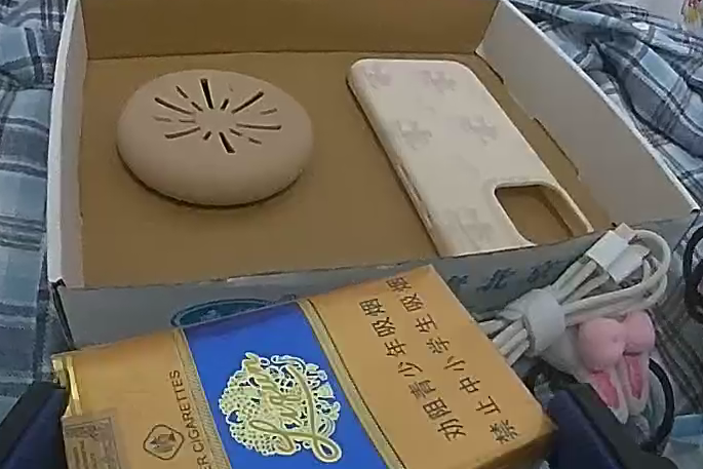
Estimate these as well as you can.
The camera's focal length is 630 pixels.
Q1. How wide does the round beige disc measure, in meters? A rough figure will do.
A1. 0.08 m

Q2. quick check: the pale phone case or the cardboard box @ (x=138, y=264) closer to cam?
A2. the cardboard box

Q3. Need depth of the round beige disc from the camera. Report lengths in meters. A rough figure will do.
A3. 0.24 m

